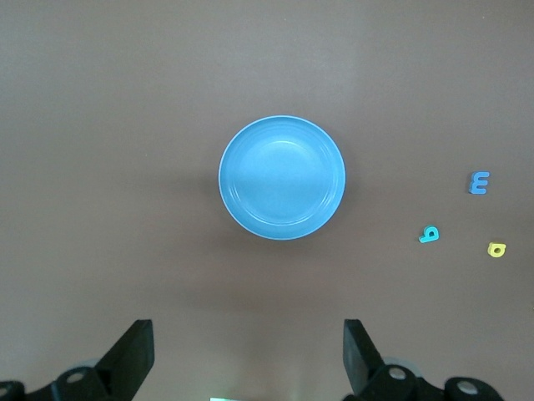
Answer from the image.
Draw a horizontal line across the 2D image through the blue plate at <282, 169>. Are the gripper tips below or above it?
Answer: In the 2D image, the gripper tips are below the blue plate at <282, 169>.
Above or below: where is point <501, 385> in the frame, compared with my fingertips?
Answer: Point <501, 385> appears below the fingertips in the frame.
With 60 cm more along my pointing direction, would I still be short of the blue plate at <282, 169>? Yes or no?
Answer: No
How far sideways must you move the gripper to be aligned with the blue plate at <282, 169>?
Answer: 1.2 in right or so.
